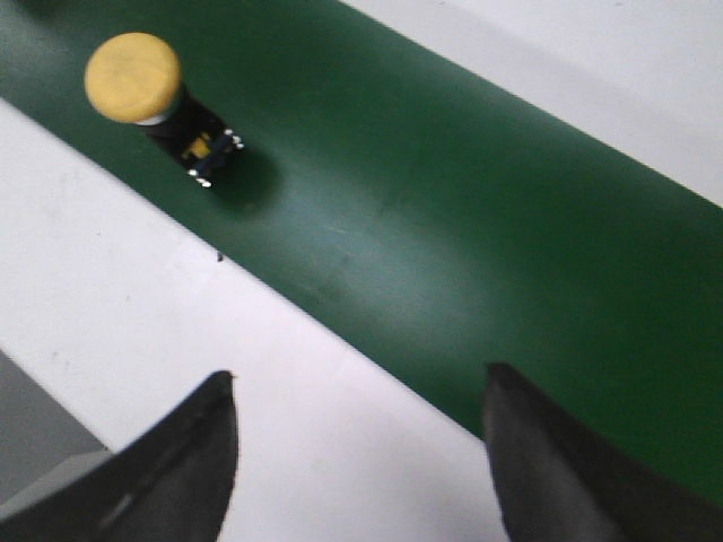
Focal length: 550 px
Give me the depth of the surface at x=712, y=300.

Somewhere near 245 millimeters.

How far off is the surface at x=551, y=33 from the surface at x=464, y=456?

Around 266 millimeters, point to point.

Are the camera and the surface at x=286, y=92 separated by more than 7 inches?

Yes.

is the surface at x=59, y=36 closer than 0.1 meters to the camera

No.

